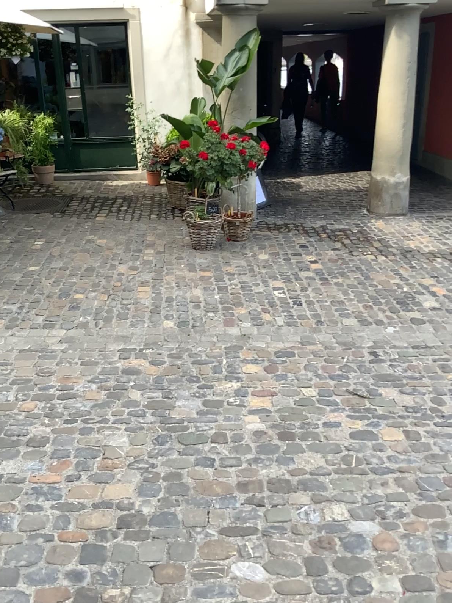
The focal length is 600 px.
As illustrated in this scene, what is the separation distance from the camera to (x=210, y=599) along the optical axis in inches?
75.1

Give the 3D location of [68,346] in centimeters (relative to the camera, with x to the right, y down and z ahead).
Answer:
(-94, 27, 359)

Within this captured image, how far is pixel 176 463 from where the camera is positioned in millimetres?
2549

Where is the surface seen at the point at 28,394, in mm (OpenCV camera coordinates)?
(-987, 468, 3035)

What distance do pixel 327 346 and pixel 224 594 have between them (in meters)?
1.95

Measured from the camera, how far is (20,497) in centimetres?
231

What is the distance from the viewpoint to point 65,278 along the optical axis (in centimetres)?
477

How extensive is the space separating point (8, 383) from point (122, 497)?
1.14 m

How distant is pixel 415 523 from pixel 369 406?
0.83 m

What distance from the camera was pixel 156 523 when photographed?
221 centimetres

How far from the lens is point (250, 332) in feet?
12.6

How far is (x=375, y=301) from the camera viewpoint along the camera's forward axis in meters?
4.39

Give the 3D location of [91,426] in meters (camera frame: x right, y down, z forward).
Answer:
(-0.62, 0.57, 2.79)

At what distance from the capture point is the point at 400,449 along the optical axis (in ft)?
8.78

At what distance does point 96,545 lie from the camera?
210cm

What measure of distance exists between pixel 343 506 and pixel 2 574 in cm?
122

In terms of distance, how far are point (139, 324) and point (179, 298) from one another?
538 millimetres

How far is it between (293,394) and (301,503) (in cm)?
83
